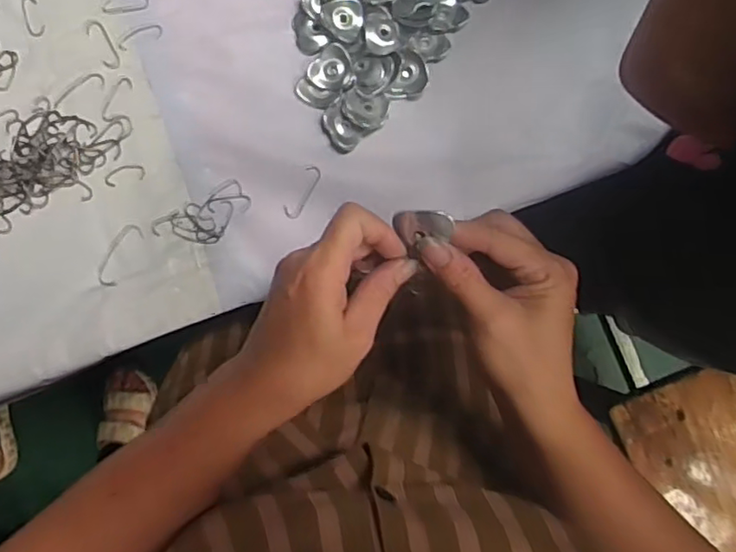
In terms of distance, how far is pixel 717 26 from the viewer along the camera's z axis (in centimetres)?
22.8

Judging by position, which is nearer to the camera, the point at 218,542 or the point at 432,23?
the point at 218,542

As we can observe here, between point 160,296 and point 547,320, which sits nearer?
point 547,320

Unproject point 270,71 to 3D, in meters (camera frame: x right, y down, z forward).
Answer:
(-0.079, -0.164, 0.460)

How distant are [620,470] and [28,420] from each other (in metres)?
1.18

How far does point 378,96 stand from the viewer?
46.6cm

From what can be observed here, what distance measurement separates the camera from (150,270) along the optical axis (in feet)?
1.49

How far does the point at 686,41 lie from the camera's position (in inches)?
9.44

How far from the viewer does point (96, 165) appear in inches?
17.54

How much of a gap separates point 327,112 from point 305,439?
242mm

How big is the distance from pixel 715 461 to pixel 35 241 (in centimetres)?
69.3

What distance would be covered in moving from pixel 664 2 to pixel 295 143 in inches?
11.10

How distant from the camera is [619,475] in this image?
0.38 metres

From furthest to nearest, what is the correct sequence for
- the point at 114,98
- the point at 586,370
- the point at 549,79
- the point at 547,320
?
1. the point at 586,370
2. the point at 549,79
3. the point at 114,98
4. the point at 547,320

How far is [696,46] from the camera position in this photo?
9.28 inches

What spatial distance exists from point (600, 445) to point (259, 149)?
0.994ft

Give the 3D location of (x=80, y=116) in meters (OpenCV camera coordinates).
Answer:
(-0.226, -0.125, 0.442)

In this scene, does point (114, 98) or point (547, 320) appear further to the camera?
point (114, 98)

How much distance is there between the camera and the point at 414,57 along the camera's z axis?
46.3 cm

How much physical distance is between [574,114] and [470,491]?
0.967 feet

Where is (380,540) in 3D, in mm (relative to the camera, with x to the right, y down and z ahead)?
(4, 126, 320)

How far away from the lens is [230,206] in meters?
0.46

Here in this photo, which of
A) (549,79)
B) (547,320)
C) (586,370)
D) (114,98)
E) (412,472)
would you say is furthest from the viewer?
(586,370)
